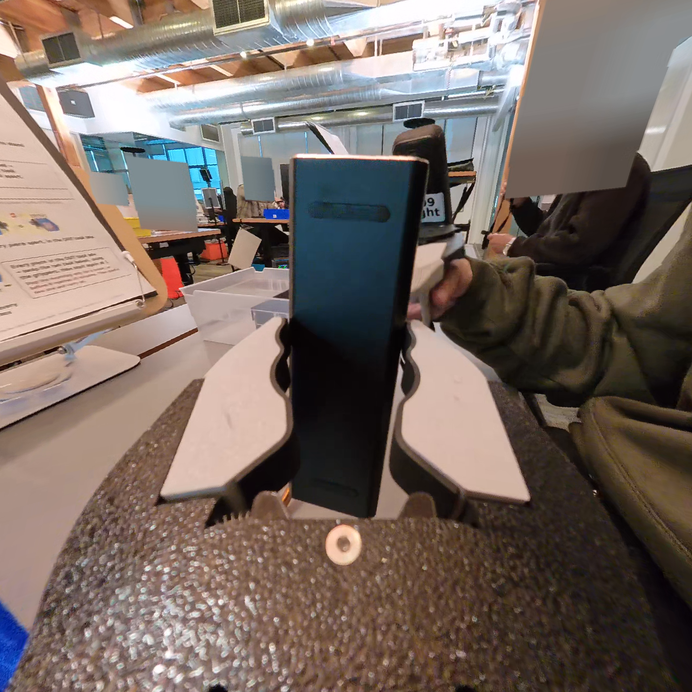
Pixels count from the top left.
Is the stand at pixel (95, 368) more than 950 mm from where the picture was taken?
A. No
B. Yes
A
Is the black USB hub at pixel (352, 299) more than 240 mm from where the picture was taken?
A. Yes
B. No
B
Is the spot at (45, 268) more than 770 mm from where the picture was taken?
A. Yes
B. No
B
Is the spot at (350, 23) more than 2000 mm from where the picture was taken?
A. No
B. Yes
B
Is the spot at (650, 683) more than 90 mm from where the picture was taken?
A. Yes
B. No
B
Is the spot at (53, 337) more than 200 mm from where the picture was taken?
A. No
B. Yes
B
